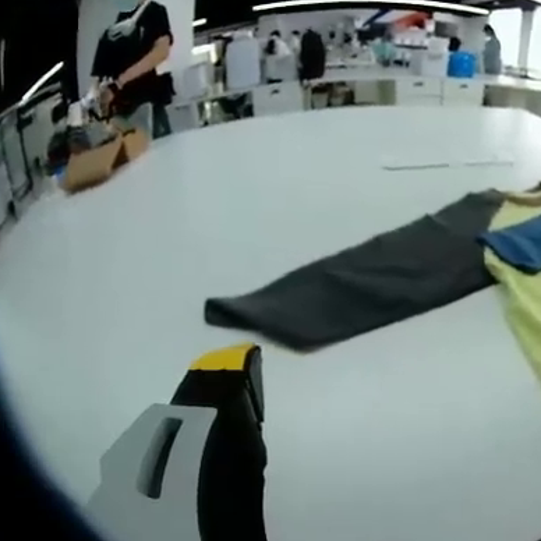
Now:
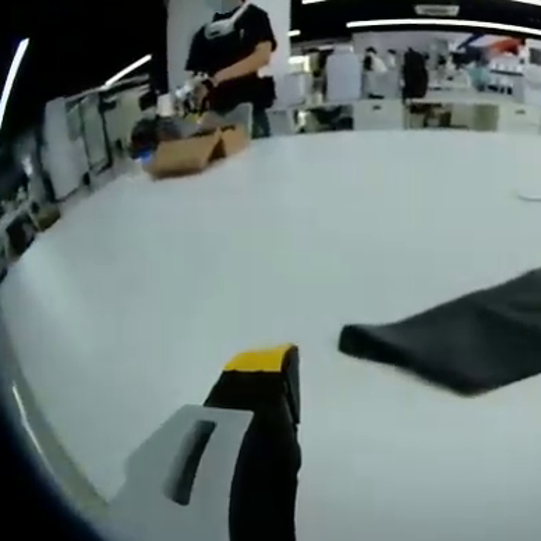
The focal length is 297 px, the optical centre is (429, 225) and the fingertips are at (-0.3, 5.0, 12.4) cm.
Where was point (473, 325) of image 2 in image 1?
[318, 290]
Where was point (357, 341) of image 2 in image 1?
[216, 312]
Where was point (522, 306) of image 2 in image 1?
[364, 268]
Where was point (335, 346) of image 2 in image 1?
[203, 318]
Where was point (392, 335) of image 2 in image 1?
[245, 304]
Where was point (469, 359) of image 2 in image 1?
[310, 321]
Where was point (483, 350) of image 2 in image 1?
[325, 313]
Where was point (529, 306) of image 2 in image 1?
[371, 268]
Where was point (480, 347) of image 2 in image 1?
[322, 310]
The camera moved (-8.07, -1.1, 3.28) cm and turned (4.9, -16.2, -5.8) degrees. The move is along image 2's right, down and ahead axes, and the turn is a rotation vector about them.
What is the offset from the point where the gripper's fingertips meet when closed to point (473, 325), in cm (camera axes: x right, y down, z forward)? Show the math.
Match in image 1: (318, 290)
Lens distortion: too large to triangulate
Estimated depth ≈ 25.8 cm
Right of the camera ≈ 4.0 cm
Down from the camera ≈ 9.1 cm
From the fingertips = (right, down, depth) - fingertips = (4.0, 9.1, 25.8) - (-0.3, 5.0, 12.4) = (4.3, 4.1, 13.4) cm
Would closing now pinch that exact spot? no
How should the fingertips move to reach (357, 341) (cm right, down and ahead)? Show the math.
Match in image 1: (216, 312)
Lens distortion: too large to triangulate
Estimated depth ≈ 24.3 cm
Right of the camera ≈ -6.4 cm
Down from the camera ≈ 10.2 cm
From the fingertips = (right, down, depth) - fingertips = (-6.4, 10.2, 24.3) - (-0.3, 5.0, 12.4) = (-6.1, 5.2, 11.9) cm
Would closing now pinch that exact spot? no
